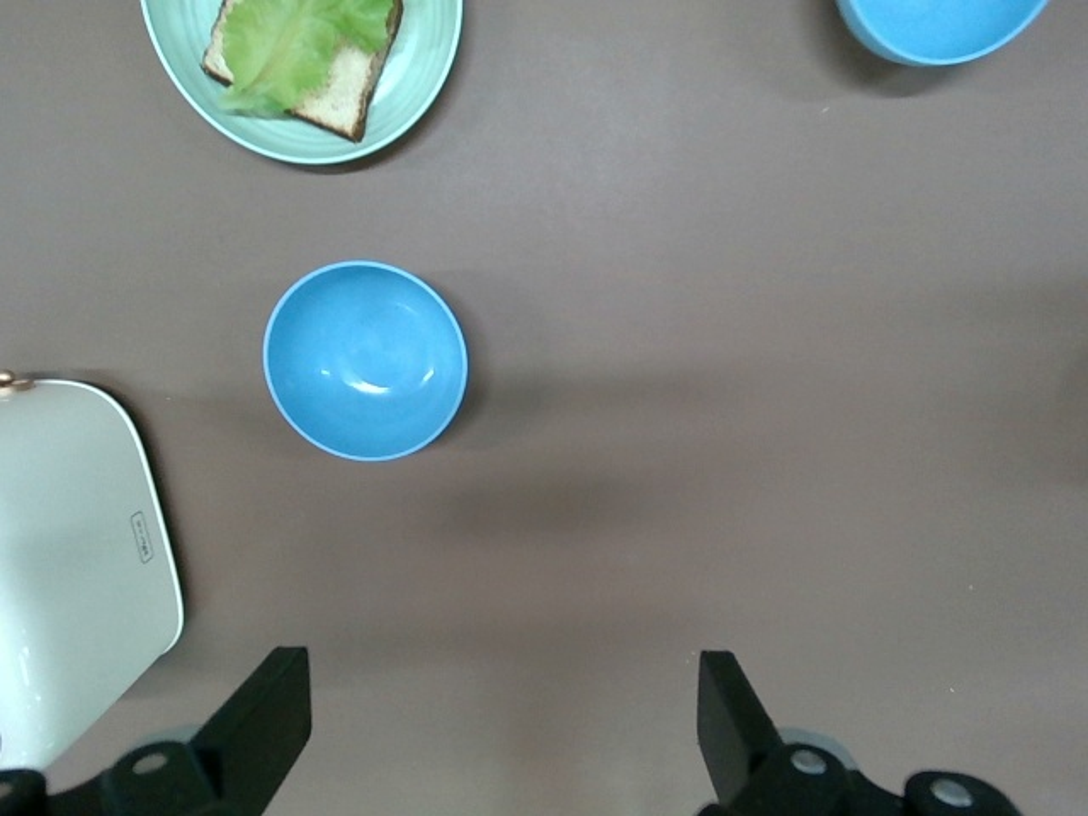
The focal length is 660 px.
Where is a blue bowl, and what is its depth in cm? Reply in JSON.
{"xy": [364, 344], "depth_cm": 47.0}
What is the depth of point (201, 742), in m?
0.115
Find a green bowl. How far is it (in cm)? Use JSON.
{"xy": [179, 26], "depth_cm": 41.9}
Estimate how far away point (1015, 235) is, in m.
0.472
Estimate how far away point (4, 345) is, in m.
0.483
